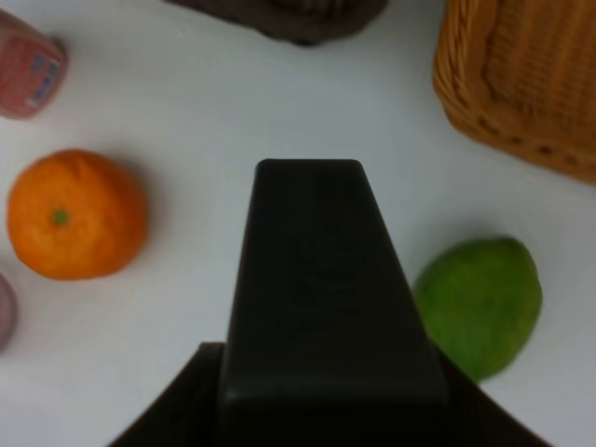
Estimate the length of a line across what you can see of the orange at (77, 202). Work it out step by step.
Real size ≈ 7.2 cm
Opposite edges: (77, 149), (77, 279)
Size in pixels = 279 - 149 = 130 px
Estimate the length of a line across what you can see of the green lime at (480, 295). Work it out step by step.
Real size ≈ 6.6 cm
Opposite edges: (447, 249), (520, 350)
Size in pixels = √((520 - 447)² + (350 - 249)²) = 125 px
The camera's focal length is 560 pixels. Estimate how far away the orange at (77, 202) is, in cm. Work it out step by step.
Distance from the camera = focal length · real size / size in pixels = 560 · 7.2 / 130 = 31.0 cm
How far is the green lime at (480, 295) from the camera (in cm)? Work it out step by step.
Distance from the camera = focal length · real size / size in pixels = 560 · 6.6 / 125 = 29.6 cm
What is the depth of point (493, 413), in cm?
8.6
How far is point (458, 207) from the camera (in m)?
0.353
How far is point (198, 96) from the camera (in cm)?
35.4
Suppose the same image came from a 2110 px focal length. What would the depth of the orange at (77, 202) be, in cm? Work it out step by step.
Distance from the camera = focal length · real size / size in pixels = 2110 · 7.2 / 130 = 116.9 cm
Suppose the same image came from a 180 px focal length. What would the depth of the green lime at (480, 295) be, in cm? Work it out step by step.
Distance from the camera = focal length · real size / size in pixels = 180 · 6.6 / 125 = 9.5 cm
